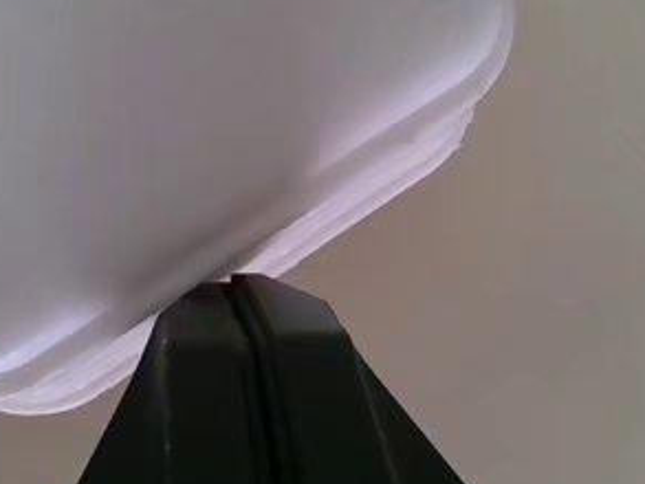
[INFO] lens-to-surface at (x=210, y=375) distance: 6.9cm
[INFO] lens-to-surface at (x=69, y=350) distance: 8.7cm
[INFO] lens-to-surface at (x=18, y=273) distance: 8.5cm
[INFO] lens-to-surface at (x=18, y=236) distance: 8.6cm
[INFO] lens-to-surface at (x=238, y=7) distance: 9.6cm
